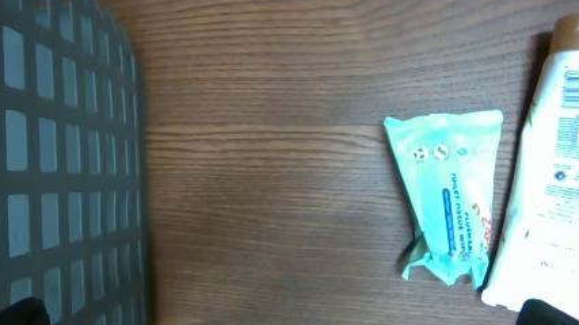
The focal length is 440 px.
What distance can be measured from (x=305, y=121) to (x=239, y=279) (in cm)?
14.2

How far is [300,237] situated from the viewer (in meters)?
0.357

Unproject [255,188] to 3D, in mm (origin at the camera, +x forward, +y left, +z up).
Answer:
(363, 28, -22)

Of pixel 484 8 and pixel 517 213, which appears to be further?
pixel 484 8

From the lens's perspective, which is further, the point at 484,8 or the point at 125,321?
the point at 484,8

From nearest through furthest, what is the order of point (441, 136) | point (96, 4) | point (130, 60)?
point (96, 4)
point (441, 136)
point (130, 60)

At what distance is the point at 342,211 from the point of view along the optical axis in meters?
0.354

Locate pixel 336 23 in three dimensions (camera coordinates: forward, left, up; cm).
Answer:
(36.1, -3.8, 11.3)

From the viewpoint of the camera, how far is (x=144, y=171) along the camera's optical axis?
14.39 inches

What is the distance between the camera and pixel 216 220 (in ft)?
1.201

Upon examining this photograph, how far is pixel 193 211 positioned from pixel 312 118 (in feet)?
0.415

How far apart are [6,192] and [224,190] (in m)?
0.201

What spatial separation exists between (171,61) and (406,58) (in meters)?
0.195

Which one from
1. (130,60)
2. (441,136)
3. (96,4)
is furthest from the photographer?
(130,60)

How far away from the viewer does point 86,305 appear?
24.2 cm

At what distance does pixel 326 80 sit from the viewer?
360 mm

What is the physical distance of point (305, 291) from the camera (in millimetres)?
355

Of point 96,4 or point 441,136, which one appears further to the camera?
point 441,136

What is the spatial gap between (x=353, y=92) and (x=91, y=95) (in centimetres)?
19.6

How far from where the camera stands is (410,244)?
0.347 meters

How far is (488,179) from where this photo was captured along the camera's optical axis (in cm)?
31.9

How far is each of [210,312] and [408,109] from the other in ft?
0.760

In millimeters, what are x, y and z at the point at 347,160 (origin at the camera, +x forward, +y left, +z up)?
(355, -46, 2)
